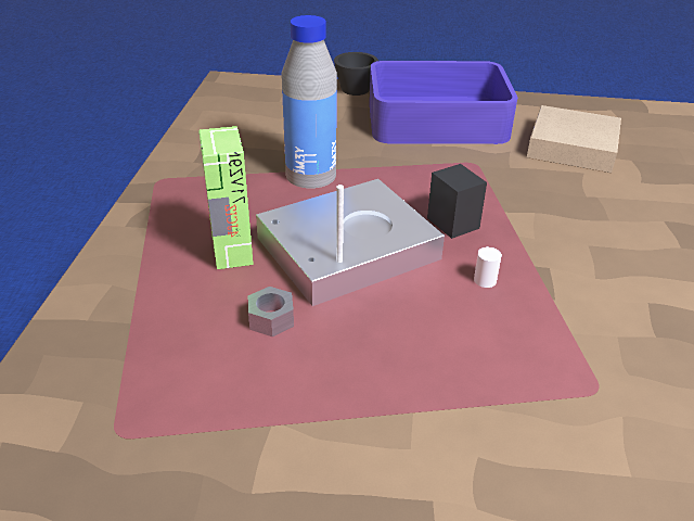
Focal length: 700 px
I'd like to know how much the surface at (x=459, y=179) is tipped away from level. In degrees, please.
0°.
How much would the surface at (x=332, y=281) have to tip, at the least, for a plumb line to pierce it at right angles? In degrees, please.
90°.
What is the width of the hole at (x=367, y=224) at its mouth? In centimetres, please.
4.1cm.
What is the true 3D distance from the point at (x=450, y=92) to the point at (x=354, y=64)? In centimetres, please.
12.3cm.
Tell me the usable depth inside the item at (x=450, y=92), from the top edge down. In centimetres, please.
4.1cm.
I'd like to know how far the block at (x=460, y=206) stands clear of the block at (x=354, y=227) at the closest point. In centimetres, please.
2.4cm.
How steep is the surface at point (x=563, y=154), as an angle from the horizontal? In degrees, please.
90°.
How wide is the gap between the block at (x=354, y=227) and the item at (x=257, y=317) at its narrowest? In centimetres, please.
1.5cm.
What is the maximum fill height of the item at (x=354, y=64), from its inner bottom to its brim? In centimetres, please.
3.4cm.
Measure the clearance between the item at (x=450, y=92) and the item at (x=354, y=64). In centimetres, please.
0.9cm.
